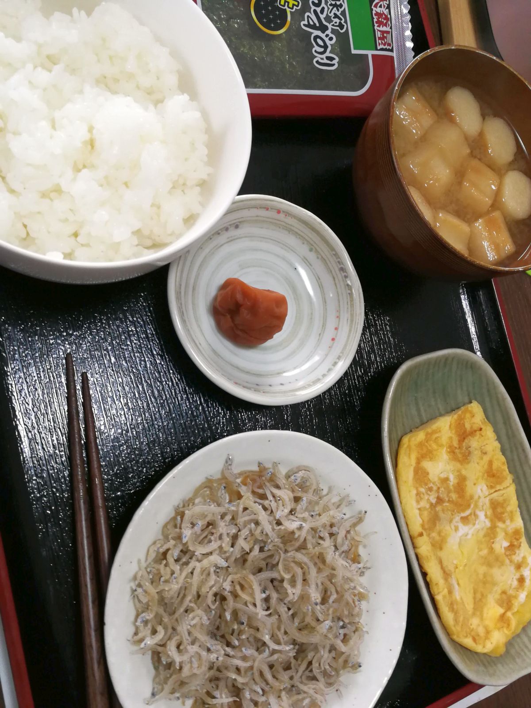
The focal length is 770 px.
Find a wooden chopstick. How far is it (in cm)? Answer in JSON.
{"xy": [96, 490], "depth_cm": 32.9}
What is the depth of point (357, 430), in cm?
39.4
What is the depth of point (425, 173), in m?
0.387
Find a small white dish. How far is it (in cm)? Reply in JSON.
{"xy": [286, 271], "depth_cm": 40.0}
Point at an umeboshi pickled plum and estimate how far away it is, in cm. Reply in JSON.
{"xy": [248, 312], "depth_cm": 36.1}
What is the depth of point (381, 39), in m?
0.415
